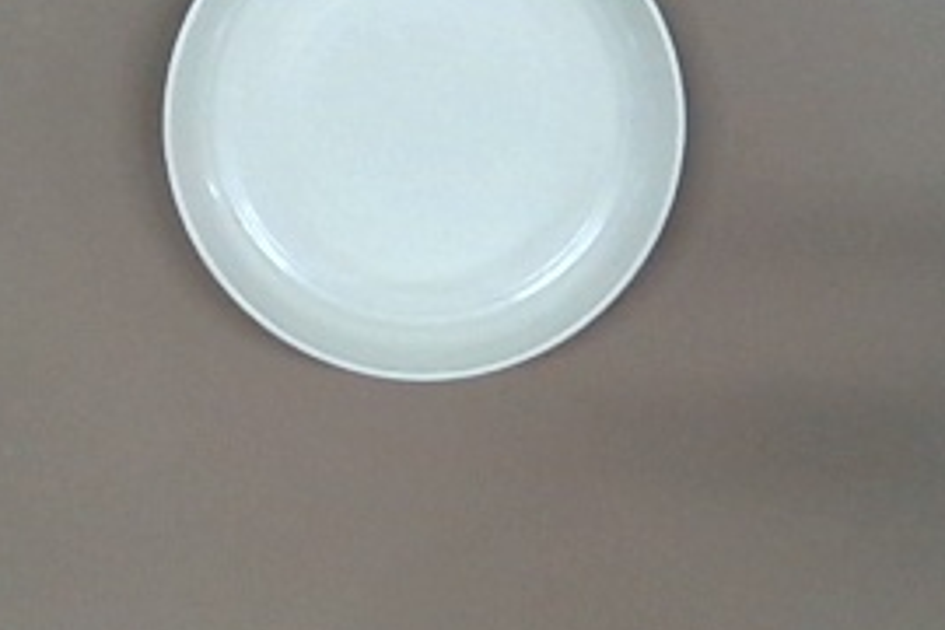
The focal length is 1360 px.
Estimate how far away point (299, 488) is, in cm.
58.0
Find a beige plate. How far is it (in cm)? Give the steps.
Location: (425, 120)
Endpoints: (162, 124), (684, 124)
Apparent size = 684 - 162 = 522 px
Actual size ≈ 19.9 cm
Distance = focal length * actual size / apparent size = 1360 * 19.9 / 522 = 51.8 cm
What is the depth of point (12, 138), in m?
0.543
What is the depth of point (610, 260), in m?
0.537
